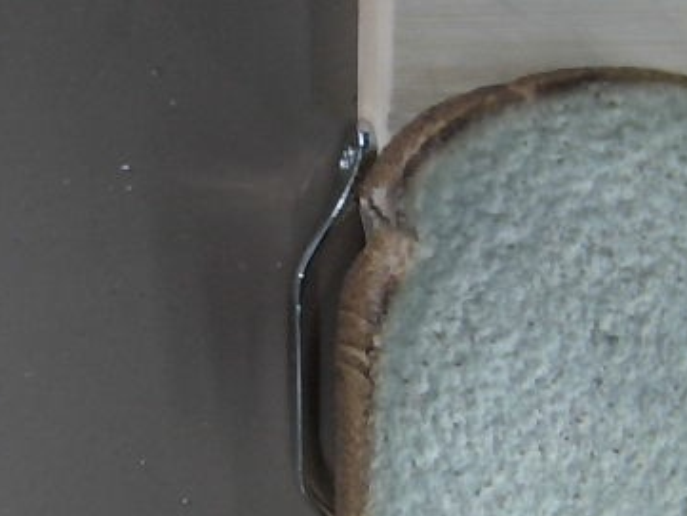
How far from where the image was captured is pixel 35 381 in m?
0.19

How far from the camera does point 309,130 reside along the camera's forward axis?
202 millimetres

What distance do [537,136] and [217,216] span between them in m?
0.07

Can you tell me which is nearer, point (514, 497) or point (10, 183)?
point (10, 183)

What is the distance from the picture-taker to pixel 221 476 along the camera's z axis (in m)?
0.21

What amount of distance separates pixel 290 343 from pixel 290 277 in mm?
16

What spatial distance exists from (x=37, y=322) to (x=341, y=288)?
71 millimetres

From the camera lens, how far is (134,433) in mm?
203

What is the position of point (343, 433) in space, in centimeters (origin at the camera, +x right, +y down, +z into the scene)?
(0.0, 3.9, 19.7)

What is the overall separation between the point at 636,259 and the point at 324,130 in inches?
2.95

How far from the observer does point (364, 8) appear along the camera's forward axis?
0.647 ft

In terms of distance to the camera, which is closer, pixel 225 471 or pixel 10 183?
pixel 10 183

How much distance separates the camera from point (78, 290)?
19.3cm

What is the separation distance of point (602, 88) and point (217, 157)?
82mm

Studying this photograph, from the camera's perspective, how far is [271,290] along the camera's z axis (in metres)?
0.21

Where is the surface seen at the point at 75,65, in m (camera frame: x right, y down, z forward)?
(-0.056, -0.040, 0.184)

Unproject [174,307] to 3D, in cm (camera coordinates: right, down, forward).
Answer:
(-3.9, 1.1, 20.0)

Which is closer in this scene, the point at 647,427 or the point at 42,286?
the point at 42,286

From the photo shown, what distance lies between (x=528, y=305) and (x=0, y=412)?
12.0cm

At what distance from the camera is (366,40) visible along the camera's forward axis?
197mm

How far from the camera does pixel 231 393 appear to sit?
209 mm
